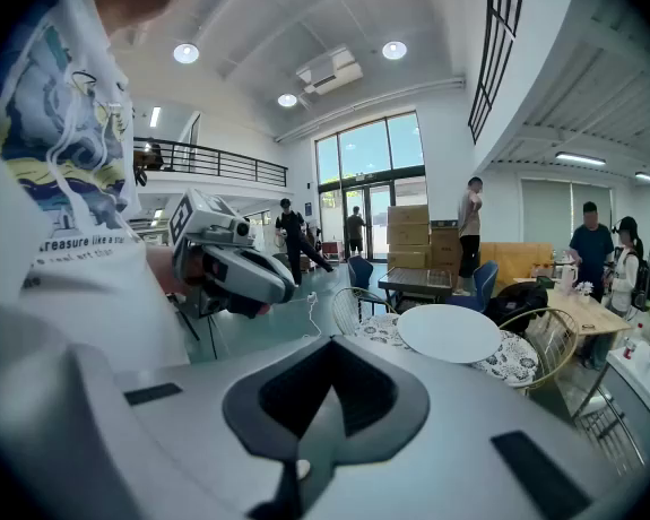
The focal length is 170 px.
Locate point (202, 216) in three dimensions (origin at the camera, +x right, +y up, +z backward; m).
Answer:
(-0.153, 0.053, -0.186)

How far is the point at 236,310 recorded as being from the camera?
214mm

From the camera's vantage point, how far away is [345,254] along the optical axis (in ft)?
15.571

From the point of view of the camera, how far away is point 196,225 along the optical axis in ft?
0.605

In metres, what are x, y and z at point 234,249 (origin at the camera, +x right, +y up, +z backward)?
(-0.114, 0.013, -0.202)

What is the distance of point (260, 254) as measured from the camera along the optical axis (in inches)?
8.81

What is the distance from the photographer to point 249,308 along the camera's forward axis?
8.37 inches

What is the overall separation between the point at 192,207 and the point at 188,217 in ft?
0.045

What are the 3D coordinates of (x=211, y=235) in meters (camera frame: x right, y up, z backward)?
(-0.137, 0.029, -0.187)

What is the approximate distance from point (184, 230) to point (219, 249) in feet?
0.186

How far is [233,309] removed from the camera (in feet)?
0.696

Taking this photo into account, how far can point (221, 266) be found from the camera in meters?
0.164

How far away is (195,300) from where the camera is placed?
191mm

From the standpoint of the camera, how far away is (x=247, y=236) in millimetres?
229

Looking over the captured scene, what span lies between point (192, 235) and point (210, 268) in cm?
5.0
